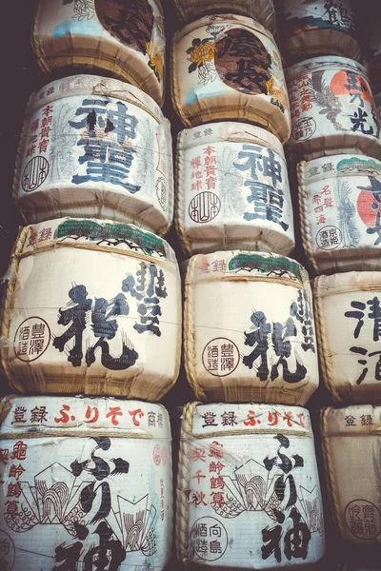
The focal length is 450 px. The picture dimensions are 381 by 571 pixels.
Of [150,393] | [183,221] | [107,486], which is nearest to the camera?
[107,486]

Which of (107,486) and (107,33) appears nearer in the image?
(107,486)

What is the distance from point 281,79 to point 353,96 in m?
0.38

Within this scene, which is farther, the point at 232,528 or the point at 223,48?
the point at 223,48

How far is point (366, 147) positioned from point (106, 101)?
1.24 m

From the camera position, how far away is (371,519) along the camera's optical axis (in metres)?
1.47

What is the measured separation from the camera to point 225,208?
1674mm

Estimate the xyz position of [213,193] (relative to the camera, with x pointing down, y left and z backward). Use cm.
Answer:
(-35, -9, -172)

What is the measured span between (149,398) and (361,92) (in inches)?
70.8

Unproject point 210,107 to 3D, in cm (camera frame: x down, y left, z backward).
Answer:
(-75, -9, -189)

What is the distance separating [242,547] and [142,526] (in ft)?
0.98

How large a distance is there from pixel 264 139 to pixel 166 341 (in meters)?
0.96

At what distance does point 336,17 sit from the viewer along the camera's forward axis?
2.38 metres

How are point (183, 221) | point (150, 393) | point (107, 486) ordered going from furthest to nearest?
point (183, 221) → point (150, 393) → point (107, 486)

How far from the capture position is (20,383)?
131 centimetres

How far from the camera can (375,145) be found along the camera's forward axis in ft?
6.95

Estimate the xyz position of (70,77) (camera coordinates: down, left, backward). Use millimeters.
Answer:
(-768, 441, -1655)

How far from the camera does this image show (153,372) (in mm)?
1393

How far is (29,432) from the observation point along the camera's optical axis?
122 cm

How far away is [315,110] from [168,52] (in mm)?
776

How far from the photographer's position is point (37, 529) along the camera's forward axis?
1135 mm

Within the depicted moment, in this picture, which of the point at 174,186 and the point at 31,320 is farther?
the point at 174,186

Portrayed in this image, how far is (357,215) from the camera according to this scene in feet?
6.11
